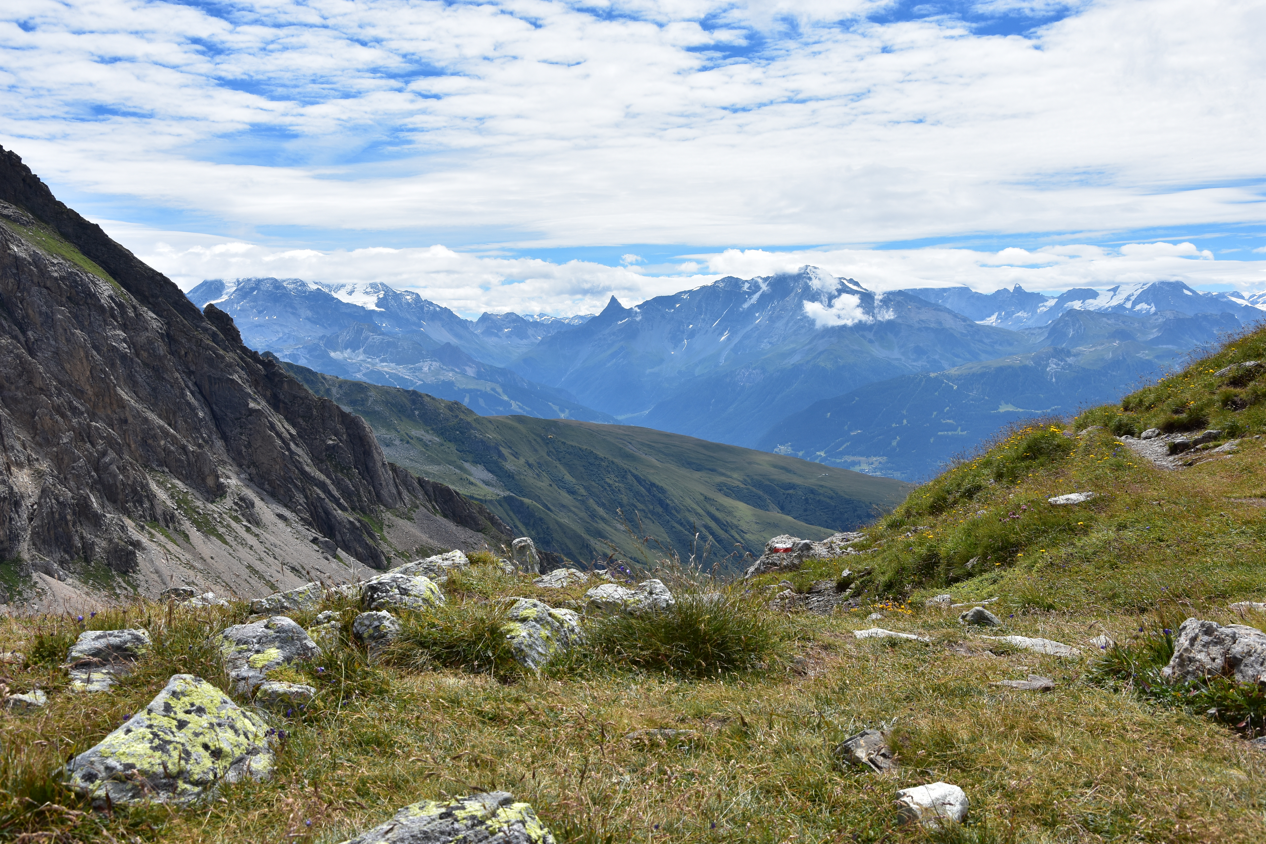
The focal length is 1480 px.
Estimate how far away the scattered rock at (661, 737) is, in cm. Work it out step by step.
Edges: (624, 737), (697, 737)
Physical size ≈ 27.4 cm
Apparent size = 697 - 624 = 73 px
Depth = focal length · physical size / apparent size = 1480 · 27.4 / 73 = 555.5 cm
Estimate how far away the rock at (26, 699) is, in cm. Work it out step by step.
Edges: (5, 702), (46, 698)
Physical size ≈ 19.6 cm
Apparent size = √((46 - 5)² + (702 - 698)²) = 41 px
Depth = focal length · physical size / apparent size = 1480 · 19.6 / 41 = 707.5 cm
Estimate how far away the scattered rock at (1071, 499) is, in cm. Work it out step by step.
Edges: (1049, 502), (1095, 495)
Physical size ≈ 34.0 cm
Apparent size = √((1095 - 1049)² + (502 - 495)²) = 47 px
Depth = focal length · physical size / apparent size = 1480 · 34.0 / 47 = 1070.6 cm
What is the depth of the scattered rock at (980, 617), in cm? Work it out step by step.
Edges: (959, 617), (1001, 621)
Physical size ≈ 26.6 cm
Apparent size = √((1001 - 959)² + (621 - 617)²) = 42 px
Depth = focal length · physical size / apparent size = 1480 · 26.6 / 42 = 937.3 cm
